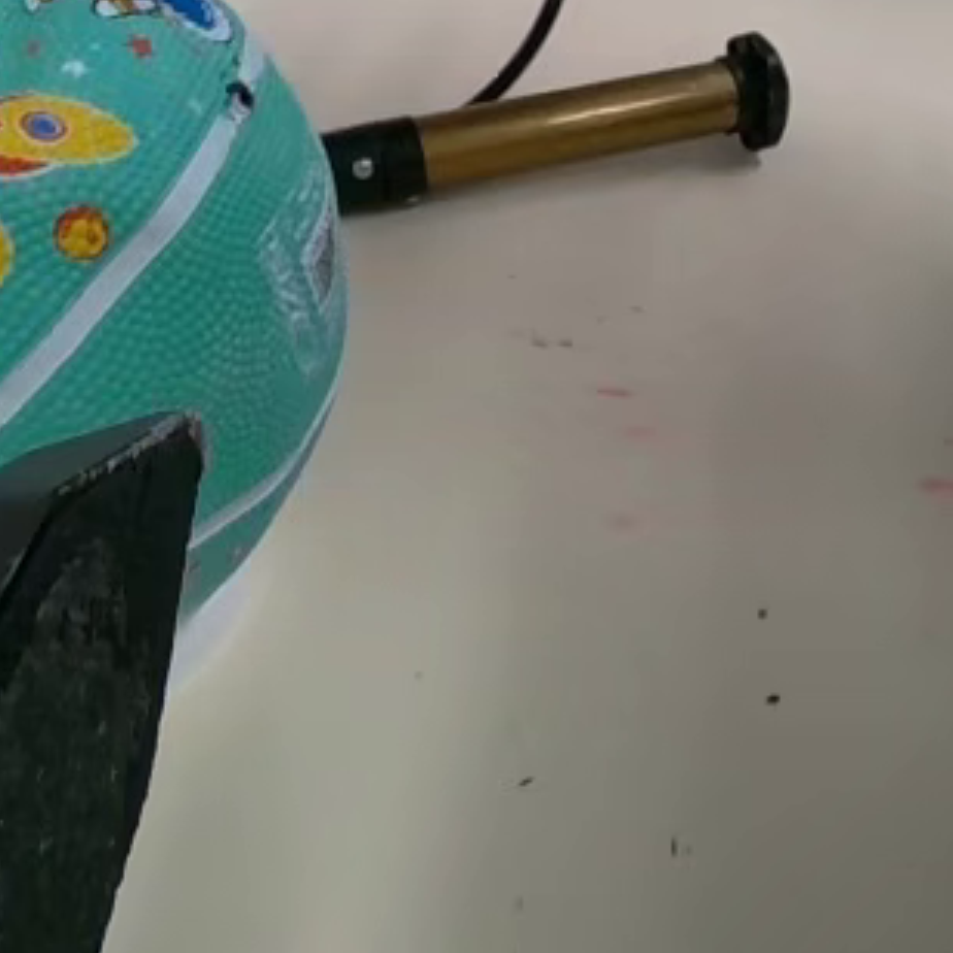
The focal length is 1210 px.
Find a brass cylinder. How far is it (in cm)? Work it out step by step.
Pixel: (672, 106)
Edge pixels: (424, 154), (737, 94)
Span in pixels = sqrt((737 - 424)^2 + (154 - 94)^2) = 319 px
Real span ≈ 12.6 cm
Distance = focal length * real span / span in pixels = 1210 * 12.6 / 319 = 47.8 cm
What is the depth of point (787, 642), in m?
0.280
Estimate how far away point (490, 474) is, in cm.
32.6
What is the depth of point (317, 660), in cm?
27.3
